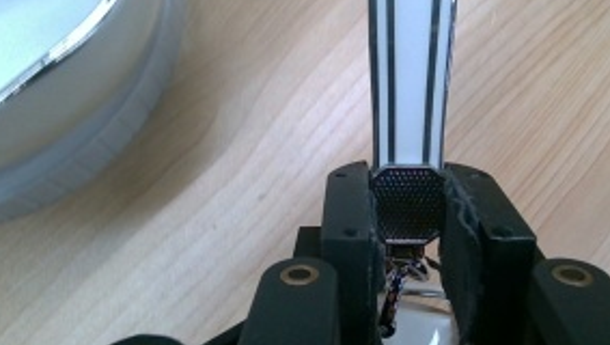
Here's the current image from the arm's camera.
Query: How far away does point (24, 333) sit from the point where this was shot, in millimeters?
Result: 162 millimeters
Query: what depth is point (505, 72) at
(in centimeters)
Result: 18.5 centimeters
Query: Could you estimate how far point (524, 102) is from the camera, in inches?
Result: 7.2 inches
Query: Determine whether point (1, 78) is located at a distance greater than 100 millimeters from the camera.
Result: yep
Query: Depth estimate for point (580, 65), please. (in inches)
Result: 7.3 inches
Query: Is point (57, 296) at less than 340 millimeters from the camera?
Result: yep
